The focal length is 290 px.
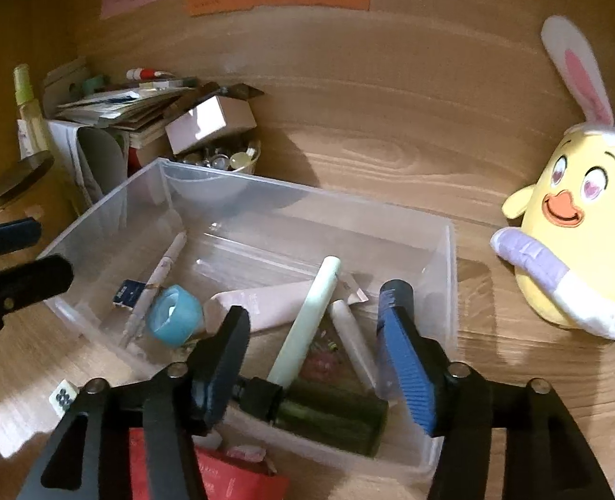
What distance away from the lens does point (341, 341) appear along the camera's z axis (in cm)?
18.8

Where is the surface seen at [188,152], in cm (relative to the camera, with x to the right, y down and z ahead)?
(-12.6, -10.1, 27.7)

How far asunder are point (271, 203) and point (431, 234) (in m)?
0.122

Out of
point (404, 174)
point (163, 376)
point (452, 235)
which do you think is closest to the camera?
point (163, 376)

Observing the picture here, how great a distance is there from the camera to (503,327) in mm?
202

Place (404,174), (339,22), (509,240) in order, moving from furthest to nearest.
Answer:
(404,174) → (339,22) → (509,240)

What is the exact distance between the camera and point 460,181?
28.4 cm

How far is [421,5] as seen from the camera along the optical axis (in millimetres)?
182

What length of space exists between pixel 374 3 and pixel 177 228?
0.967 feet

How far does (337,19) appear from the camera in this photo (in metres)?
0.215

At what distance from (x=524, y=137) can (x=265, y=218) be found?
0.272 metres

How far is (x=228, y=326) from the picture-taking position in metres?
0.098

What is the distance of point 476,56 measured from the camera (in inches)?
7.66

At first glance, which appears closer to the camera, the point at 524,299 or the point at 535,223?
the point at 535,223

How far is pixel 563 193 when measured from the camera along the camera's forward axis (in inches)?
6.27

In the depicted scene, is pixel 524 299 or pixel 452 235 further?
pixel 524 299

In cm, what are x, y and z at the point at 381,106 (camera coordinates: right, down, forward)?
(7.3, -14.3, 26.2)

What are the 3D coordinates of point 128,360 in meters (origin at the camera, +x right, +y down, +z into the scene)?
(-0.080, 0.050, 0.106)

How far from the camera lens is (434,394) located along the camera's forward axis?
67 millimetres

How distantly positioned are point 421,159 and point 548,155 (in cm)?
15.0

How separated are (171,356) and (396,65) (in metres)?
0.312

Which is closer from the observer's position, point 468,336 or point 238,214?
point 468,336

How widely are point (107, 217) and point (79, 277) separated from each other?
5.3 cm
